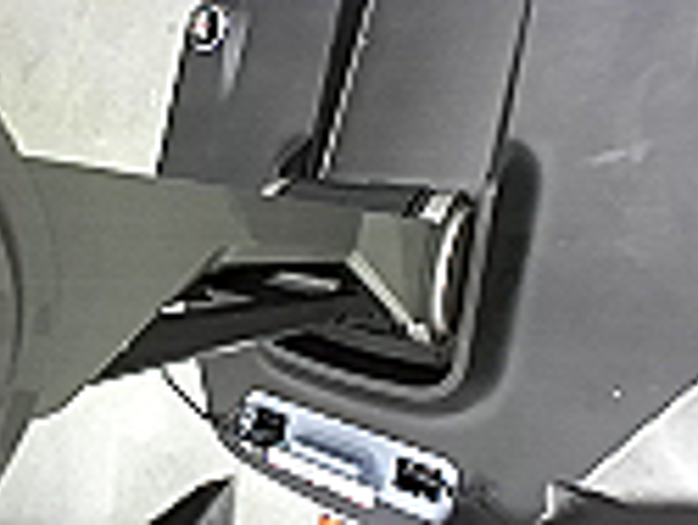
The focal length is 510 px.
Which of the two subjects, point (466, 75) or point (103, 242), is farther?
point (466, 75)

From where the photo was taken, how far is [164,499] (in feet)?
3.274

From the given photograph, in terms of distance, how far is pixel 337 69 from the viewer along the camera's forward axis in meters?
0.541

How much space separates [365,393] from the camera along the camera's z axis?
1.514 ft

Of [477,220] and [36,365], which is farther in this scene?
[477,220]

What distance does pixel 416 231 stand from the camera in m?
0.342

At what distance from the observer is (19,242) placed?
0.106 meters

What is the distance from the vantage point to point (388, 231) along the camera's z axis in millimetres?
320

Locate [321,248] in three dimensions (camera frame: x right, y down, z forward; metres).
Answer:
(-0.015, -0.007, 0.266)

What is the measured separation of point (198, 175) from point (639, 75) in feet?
1.468

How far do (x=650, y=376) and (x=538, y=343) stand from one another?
0.244 ft

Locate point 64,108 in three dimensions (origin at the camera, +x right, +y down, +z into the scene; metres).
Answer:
(-0.674, -0.364, 1.160)

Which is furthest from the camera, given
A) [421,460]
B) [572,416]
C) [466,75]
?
[466,75]

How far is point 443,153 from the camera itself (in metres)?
0.485

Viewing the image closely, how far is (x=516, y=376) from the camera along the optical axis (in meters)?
0.399

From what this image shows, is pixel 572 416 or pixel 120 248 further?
pixel 572 416

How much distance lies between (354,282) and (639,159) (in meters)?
0.234

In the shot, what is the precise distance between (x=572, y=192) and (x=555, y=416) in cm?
17.0

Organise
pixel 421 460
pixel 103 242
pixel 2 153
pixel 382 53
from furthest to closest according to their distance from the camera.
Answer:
pixel 382 53, pixel 421 460, pixel 103 242, pixel 2 153

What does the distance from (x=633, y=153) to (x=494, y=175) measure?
101mm

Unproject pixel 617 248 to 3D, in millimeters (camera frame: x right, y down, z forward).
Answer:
(196, -10, 381)

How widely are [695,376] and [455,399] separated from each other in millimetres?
164

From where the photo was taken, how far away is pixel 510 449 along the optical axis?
0.400 meters
